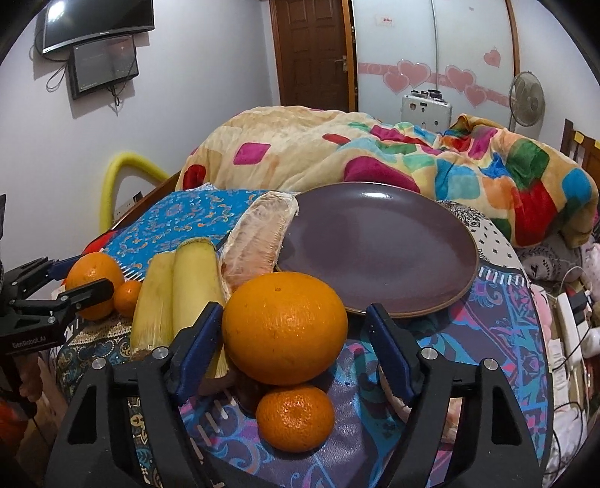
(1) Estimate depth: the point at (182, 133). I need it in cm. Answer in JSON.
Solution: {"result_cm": 132.1}
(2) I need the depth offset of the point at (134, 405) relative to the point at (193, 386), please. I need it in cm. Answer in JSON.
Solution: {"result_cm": 3.0}
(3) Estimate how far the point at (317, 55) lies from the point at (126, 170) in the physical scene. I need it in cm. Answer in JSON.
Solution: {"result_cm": 222.0}
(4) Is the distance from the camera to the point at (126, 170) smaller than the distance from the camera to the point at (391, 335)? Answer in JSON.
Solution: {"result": false}
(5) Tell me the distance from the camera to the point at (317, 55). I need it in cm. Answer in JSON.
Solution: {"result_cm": 185.6}
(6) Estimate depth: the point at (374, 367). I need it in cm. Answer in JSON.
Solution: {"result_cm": 12.0}
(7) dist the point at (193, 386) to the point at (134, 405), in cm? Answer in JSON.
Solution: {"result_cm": 9.1}
